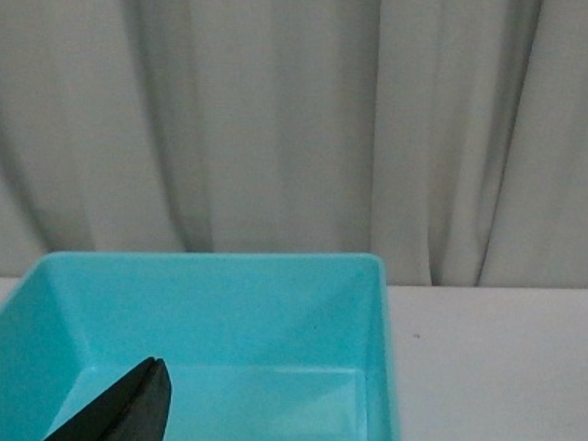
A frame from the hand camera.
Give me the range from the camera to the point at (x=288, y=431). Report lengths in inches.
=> roughly 15.9 in
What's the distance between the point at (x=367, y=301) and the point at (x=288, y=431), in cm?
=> roughly 10.5 cm
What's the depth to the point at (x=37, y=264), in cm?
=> roughly 42.2 cm
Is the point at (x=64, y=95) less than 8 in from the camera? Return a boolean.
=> false
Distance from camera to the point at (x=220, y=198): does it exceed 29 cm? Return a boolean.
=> true
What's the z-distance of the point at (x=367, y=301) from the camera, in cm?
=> roughly 41.6 cm
